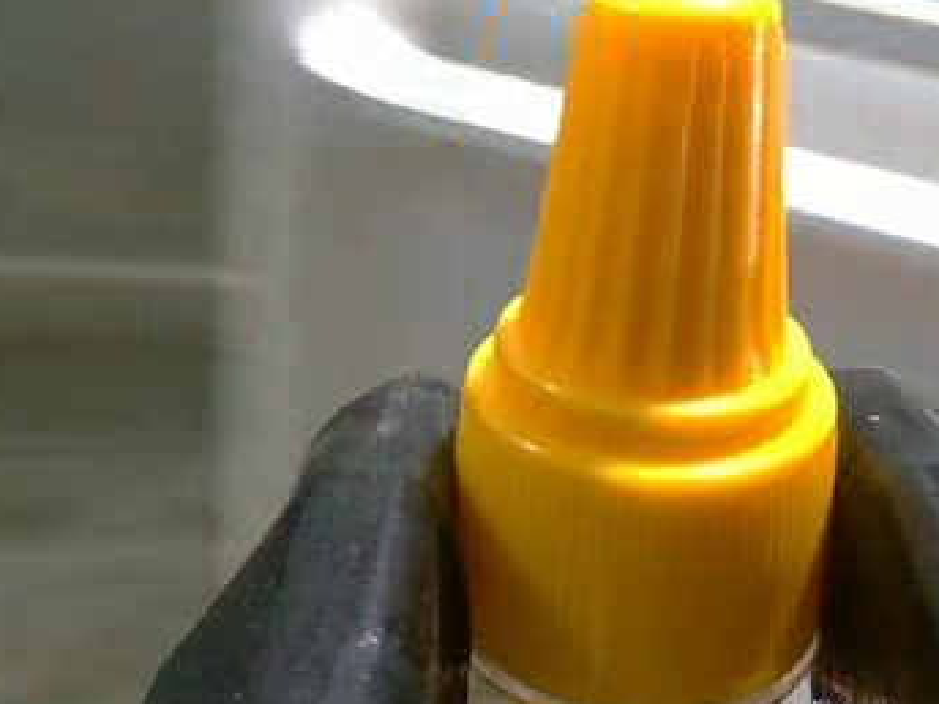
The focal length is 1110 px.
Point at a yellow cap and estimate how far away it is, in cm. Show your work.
Pixel: (645, 454)
Endpoints: (494, 334), (810, 354)
Apparent size = √((810 − 494)² + (354 − 334)²) = 317 px
Physical size ≈ 2.2 cm
Depth = focal length × physical size / apparent size = 1110 × 2.2 / 317 = 7.7 cm
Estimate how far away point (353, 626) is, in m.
0.063
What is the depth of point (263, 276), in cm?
33.0
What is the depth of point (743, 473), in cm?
7.2
